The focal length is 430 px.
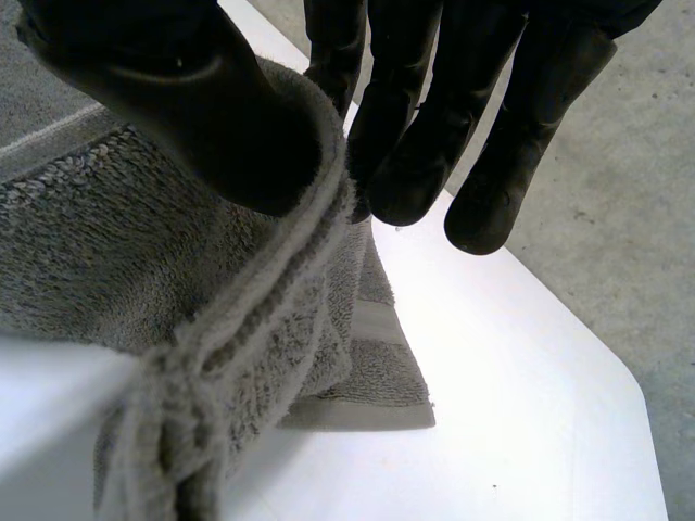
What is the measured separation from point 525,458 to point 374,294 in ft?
0.583

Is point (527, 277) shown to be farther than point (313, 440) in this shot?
Yes

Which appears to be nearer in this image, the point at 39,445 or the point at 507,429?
the point at 39,445

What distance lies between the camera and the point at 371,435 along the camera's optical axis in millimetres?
267

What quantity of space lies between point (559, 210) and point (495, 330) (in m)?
0.255

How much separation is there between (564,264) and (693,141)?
0.212 meters

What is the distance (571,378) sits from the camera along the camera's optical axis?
48.5 centimetres

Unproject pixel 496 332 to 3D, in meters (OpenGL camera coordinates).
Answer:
(0.162, -0.080, -0.452)

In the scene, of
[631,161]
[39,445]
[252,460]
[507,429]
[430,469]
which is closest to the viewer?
[39,445]

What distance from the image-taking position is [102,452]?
0.181 meters

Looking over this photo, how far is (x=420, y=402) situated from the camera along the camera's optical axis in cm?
31.1

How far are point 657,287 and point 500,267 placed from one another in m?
0.215

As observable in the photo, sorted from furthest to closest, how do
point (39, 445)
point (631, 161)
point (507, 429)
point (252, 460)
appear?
point (631, 161)
point (507, 429)
point (252, 460)
point (39, 445)

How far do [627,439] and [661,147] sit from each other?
0.353 meters

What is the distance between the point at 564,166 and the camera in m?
0.583

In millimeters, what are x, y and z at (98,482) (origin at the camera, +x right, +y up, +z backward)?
(-100, -92, -173)

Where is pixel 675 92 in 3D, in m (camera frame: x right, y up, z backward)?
(0.394, 0.195, -0.503)

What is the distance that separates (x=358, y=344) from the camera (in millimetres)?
313

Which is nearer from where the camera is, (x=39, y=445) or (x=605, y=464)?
(x=39, y=445)

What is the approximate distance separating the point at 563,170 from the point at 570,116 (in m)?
0.071

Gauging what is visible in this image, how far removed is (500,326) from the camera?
46.6 centimetres

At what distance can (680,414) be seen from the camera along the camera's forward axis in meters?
0.614

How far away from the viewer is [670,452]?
0.637m
